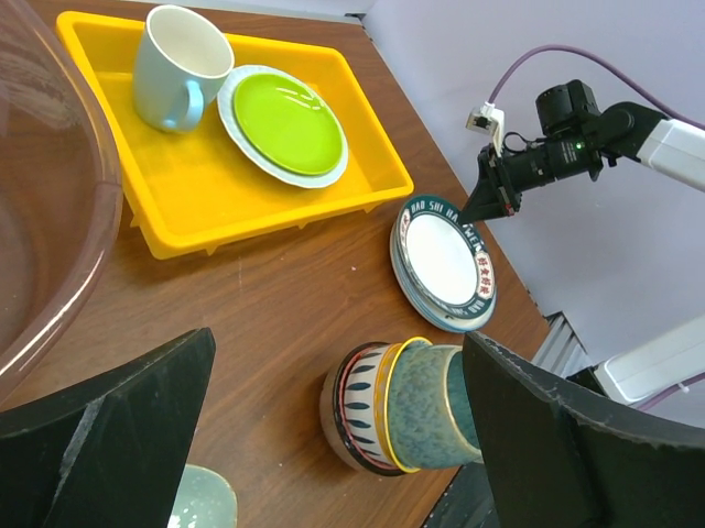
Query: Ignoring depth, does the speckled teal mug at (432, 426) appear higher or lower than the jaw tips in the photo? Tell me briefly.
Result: In the photo, the speckled teal mug at (432, 426) appears lower than the jaw tips.
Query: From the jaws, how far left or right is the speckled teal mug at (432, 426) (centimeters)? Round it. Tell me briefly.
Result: Roughly 7 centimetres right.
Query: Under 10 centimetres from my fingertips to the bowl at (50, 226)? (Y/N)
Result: N
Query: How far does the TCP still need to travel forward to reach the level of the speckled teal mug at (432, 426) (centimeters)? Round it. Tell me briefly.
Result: Something like 5 centimetres.
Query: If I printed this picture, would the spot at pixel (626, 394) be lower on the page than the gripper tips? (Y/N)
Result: Y.
